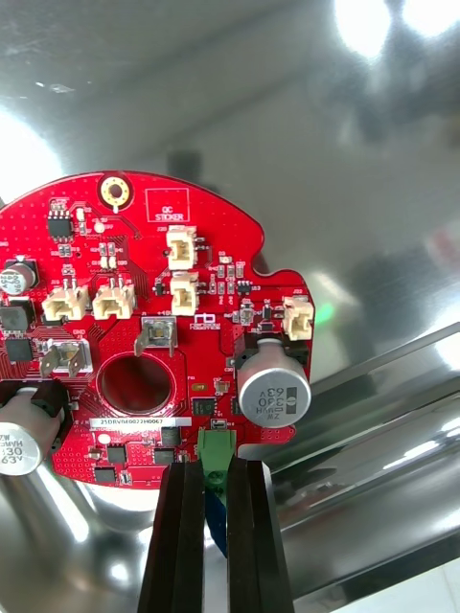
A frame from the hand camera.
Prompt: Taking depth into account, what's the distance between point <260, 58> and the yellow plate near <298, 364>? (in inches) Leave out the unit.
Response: Can't see any yellow plate.

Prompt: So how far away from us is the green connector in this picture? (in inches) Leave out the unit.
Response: 4.0

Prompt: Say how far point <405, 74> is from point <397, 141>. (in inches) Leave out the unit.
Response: 0.7

